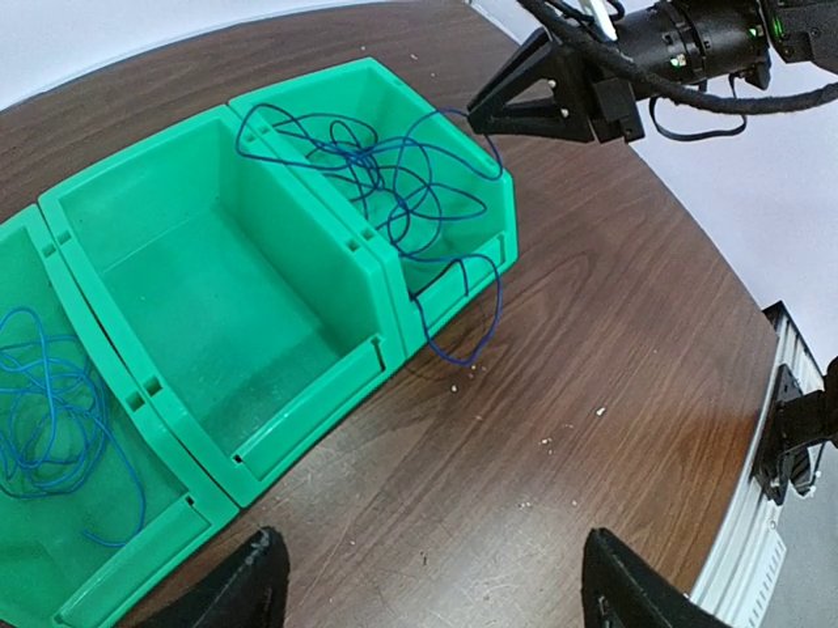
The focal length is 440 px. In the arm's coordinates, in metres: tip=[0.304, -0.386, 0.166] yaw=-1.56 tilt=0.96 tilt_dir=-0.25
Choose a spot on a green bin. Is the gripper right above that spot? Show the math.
Green bin: at (240, 301)
Where the gripper would land: (337, 545)
Gap right in the picture ≈ -0.074 m
Gap up in the picture ≈ 0.135 m
Picture right, in the arm's axes = (cos(yaw), sin(yaw)) = (cos(-1.56), sin(-1.56)) = (0.011, -1.000)
Picture up, in the arm's axes = (-sin(yaw), cos(yaw)) = (1.000, 0.011)
Move = gap right · picture right + gap up · picture up = -0.074 · (0.011, -1.000) + 0.135 · (1.000, 0.011) = (0.134, 0.075) m
Goal = tip + move = (0.304, -0.386) + (0.134, 0.075) = (0.438, -0.311) m
Distance to move = √(0.134² + 0.075²) = 0.154 m
Lined up (within 0.02 m)? 0.154 ≥ 0.02, so no
